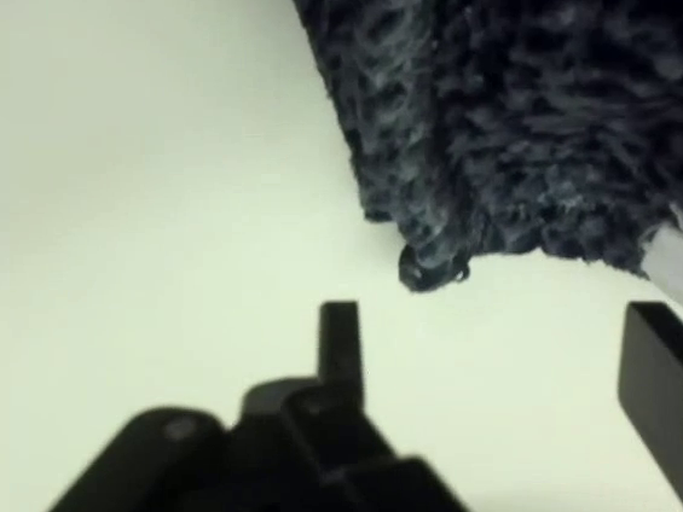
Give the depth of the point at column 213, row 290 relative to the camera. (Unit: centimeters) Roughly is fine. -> 32 cm
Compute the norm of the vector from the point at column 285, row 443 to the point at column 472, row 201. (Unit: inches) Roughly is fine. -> 5 in
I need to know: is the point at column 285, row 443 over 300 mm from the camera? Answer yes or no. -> No
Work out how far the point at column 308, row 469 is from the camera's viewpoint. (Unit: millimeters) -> 110 mm
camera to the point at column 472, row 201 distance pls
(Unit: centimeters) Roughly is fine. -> 24 cm
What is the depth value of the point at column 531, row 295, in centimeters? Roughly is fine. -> 30 cm
